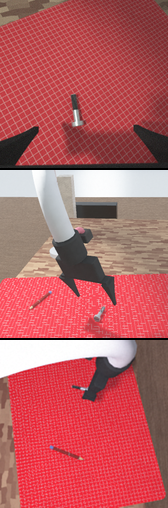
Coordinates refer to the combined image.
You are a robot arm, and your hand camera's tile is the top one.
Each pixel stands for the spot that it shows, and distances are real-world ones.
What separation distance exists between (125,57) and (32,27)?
194 mm

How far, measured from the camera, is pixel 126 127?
0.235m

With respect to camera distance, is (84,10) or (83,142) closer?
(83,142)

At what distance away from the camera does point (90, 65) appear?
0.258 m

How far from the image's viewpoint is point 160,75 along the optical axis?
274 millimetres

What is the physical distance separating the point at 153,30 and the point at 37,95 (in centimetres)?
28.7

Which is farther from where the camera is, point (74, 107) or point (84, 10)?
point (84, 10)

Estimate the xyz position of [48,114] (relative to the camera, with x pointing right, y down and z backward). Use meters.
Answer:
(-0.058, 0.051, -0.222)

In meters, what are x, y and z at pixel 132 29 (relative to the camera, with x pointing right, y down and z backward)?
(0.107, -0.120, -0.296)

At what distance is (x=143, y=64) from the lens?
0.905ft

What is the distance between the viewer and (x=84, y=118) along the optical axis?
0.749ft

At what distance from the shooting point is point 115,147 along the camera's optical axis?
223 millimetres

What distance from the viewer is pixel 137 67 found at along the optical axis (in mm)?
272

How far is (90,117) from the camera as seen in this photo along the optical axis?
230 millimetres

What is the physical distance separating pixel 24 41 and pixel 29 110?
0.425 ft

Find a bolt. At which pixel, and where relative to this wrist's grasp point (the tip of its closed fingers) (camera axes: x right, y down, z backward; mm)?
[75,112], offset (-16, -5, -63)

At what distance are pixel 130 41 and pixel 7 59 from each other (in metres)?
0.245

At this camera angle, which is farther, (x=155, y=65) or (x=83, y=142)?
(x=155, y=65)
